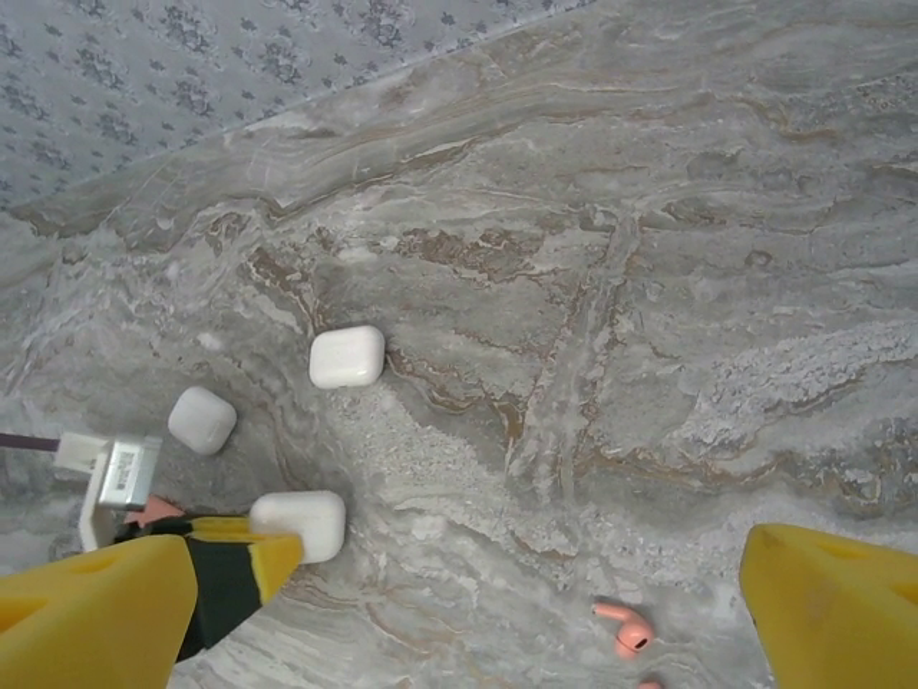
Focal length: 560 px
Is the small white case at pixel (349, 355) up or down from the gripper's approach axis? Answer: down
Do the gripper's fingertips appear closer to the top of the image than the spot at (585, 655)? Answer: yes
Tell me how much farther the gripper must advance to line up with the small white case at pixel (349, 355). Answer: 292 mm
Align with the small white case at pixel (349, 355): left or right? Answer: left
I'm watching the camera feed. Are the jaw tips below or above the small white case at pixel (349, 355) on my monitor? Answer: below
